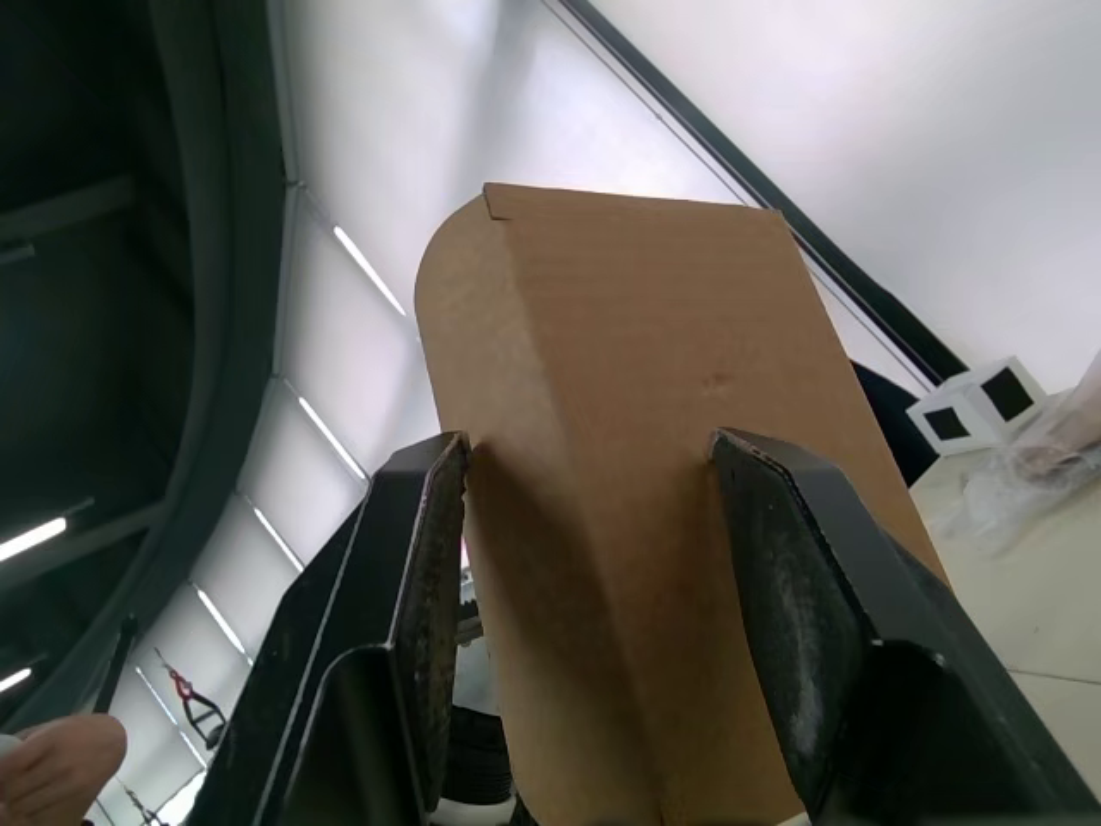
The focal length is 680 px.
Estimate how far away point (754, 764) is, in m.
0.09
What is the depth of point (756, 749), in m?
0.09
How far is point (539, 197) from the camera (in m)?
0.11
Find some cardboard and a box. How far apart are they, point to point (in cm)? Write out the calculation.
Cardboard: at (602, 327), depth ≈ 10.3 cm
Box: at (984, 403), depth ≈ 68.2 cm
Gap in the image plane ≈ 44.4 cm
Depth gap = 68.2 - 10.3 = 57.9 cm
Straight-line distance = √(gap in the image plane² + depth gap²) = √(44.4² + 57.9²) = 73.0 cm
